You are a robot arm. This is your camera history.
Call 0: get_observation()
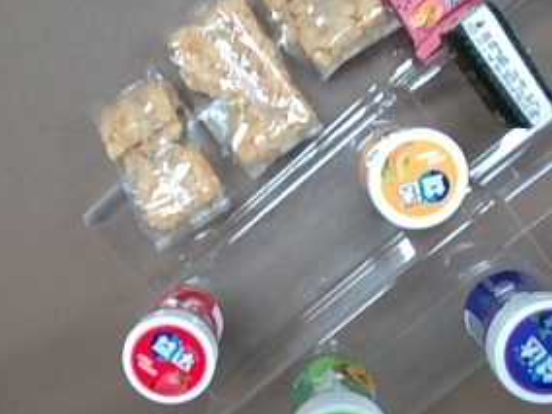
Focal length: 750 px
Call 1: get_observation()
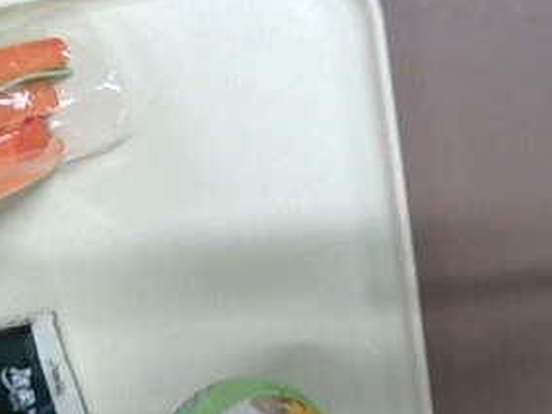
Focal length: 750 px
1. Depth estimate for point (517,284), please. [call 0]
410 millimetres
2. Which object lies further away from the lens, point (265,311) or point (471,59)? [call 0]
Point (265,311)
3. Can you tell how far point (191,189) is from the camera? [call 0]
539 millimetres
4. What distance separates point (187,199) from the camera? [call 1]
308 millimetres
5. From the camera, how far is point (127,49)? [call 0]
585 millimetres
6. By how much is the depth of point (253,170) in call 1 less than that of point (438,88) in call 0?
267 millimetres
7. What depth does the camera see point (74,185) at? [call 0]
598 millimetres
